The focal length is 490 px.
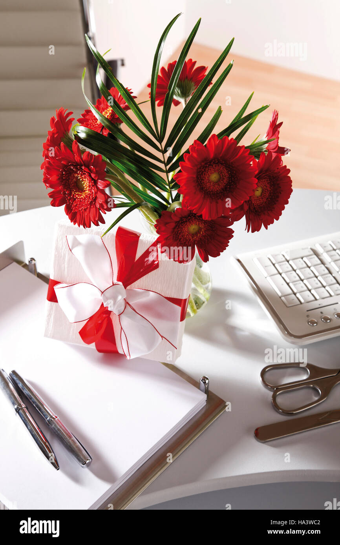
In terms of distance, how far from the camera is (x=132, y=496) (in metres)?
0.53

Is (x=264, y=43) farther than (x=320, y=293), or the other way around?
(x=264, y=43)

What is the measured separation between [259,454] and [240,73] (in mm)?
3054

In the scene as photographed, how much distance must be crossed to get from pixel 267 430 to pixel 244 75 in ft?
9.85

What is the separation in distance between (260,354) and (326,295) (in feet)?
0.48

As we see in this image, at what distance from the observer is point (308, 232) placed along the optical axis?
3.05ft

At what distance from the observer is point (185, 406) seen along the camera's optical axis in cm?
61

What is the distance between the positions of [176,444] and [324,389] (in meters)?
0.21

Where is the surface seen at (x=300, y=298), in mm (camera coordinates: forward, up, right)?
(747, -40, 200)

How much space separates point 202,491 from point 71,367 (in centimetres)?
23

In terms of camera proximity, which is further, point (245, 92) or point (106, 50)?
point (245, 92)

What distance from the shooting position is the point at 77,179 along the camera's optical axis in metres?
0.53

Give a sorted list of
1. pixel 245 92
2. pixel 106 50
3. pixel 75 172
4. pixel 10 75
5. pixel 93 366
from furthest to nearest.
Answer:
pixel 245 92
pixel 106 50
pixel 10 75
pixel 93 366
pixel 75 172

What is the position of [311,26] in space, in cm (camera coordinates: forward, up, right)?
(312, 158, 90)

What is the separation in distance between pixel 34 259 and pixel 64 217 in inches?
6.9

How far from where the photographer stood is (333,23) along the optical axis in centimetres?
306

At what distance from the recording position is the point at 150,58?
2777 mm

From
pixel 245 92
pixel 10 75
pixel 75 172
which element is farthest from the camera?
pixel 245 92

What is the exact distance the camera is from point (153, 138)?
8.07 feet

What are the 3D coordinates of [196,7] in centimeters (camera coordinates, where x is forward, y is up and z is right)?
(321, 175, 17)

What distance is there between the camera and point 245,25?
327 cm

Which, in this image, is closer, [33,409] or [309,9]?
[33,409]

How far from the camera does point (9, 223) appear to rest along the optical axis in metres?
0.94
